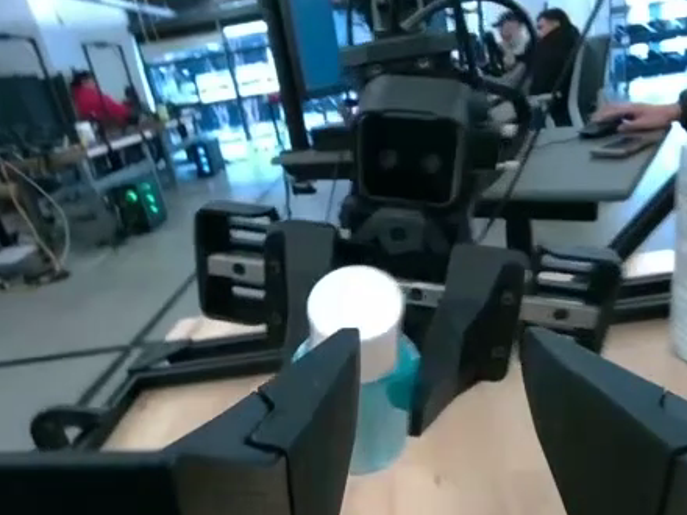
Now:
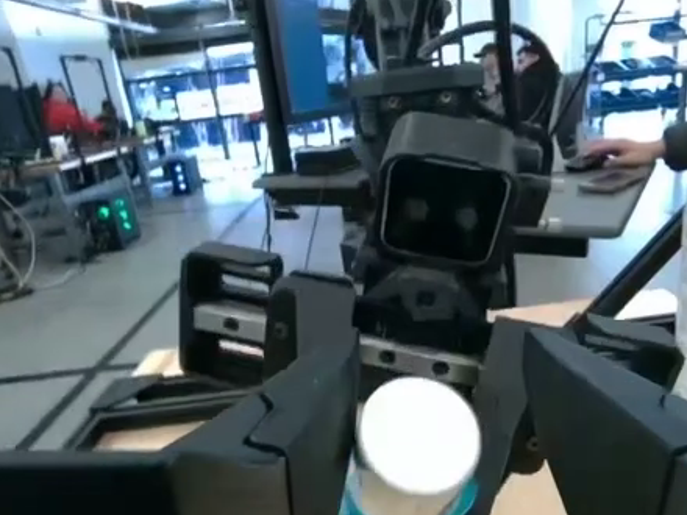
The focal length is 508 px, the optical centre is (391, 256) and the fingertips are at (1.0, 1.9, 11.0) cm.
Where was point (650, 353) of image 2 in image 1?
[598, 273]
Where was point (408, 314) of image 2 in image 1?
[384, 249]
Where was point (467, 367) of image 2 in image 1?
[436, 292]
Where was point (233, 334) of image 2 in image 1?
[241, 278]
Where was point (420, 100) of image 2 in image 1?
[399, 66]
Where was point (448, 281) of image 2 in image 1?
[417, 218]
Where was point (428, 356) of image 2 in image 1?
[405, 284]
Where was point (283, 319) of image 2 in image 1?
[276, 257]
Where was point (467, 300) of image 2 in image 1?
[437, 236]
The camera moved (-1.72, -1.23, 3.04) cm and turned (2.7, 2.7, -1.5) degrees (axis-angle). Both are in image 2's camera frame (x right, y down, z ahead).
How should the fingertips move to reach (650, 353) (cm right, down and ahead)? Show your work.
Match in image 1: (598, 273)
Lens distortion: small
Without the rotation = (598, 273) rotated by (-2.7, -2.7, 1.5) degrees = (570, 302)
Disparity in x = 570 − 650 = -80 px
Pixels from centre = 570 − 391 = 179 px
Depth = (focal length × move right − pixels from centre × move ahead) / disparity = (508 × (-1.72) − 179 × 3.04) / (-80) = (-873.76 − 544.16) / (-80) = -1417.92 / (-80) = 17.7 cm
Right of the camera ≈ 9.1 cm
Down from the camera ≈ 3.5 cm
Offset = (right, down, depth) − fingertips = (9.1, 3.5, 17.7) − (1.0, 1.9, 11.0) = (8.1, 1.6, 6.7) cm
Between the fingers? no
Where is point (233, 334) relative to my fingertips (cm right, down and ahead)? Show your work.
Match in image 1: (241, 278)
Lens distortion: small
Without the rotation = (241, 278) rotated by (-2.7, -2.7, 1.5) degrees = (213, 298)
Disparity in y = 298 − 334 = -36 px
Pixels from centre = 298 − 256 = 42 px
Depth = (focal length × move down − pixels from centre × move ahead) / disparity = (508 × (-1.23) − 42 × 3.04) / (-36) = (-624.84 − 127.68) / (-36) = -752.52 / (-36) = 20.9 cm
Right of the camera = (x − centre x) × depth / focal length = (233 − 391) × 20.9 / 508 = -6.5 cm
Down from the camera = (y − centre y) × depth / focal length = (334 − 256) × 20.9 / 508 = 3.2 cm
Offset = (right, down, depth) − fingertips = (-6.5, 3.2, 20.9) − (1.0, 1.9, 11.0) = (-7.5, 1.3, 9.9) cm
Between the fingers? no
